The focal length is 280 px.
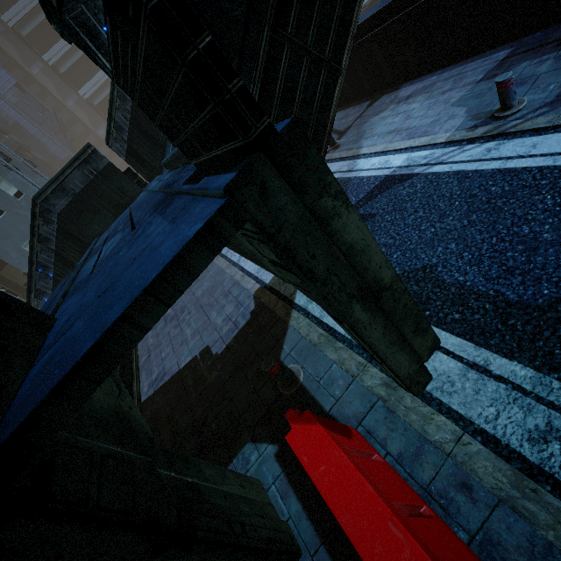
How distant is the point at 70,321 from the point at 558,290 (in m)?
4.10

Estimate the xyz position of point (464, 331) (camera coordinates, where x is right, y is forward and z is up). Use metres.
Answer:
(2.09, 3.19, -0.58)

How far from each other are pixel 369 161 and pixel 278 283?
153 inches

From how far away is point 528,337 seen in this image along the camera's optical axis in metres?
2.78

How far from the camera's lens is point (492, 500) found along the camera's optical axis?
2232 mm

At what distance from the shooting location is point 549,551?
1925 millimetres

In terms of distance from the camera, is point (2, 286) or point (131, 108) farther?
point (2, 286)

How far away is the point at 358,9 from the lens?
1.74 meters

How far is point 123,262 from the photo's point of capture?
4.41 ft

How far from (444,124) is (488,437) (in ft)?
19.9

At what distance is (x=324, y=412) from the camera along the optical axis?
3598mm

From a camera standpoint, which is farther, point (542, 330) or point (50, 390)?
point (542, 330)

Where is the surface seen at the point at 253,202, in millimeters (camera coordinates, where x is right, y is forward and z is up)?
(-83, 873, 241)

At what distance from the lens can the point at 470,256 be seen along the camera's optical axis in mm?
3711

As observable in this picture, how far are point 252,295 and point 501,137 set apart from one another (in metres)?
5.49

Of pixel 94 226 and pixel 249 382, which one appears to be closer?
pixel 249 382

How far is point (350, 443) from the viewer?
264 cm

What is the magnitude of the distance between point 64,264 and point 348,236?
5823 mm

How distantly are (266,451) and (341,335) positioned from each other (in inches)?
75.4

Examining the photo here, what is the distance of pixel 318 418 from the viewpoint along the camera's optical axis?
2.73m

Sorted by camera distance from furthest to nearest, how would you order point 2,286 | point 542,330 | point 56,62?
point 56,62
point 2,286
point 542,330

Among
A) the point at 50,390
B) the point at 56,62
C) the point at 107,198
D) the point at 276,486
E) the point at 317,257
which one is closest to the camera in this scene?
the point at 50,390

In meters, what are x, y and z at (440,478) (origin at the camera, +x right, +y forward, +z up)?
(1.43, 2.51, -1.77)
